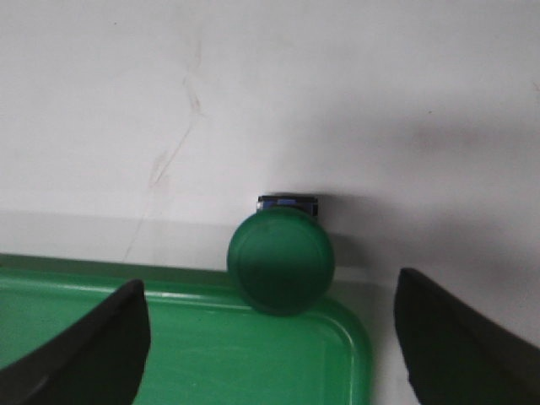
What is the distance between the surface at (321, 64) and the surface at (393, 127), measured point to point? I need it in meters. approx 0.050 meters
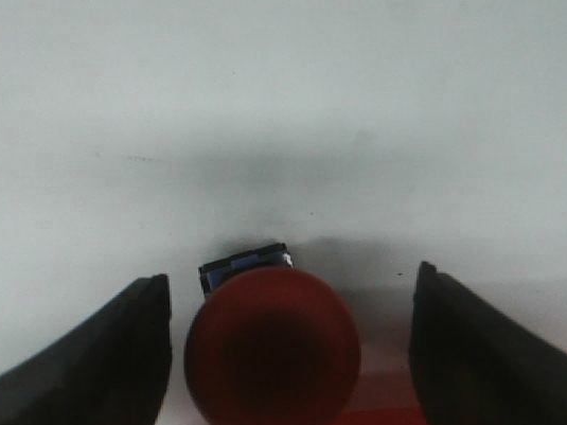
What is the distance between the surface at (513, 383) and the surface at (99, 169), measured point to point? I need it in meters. approx 0.152 meters
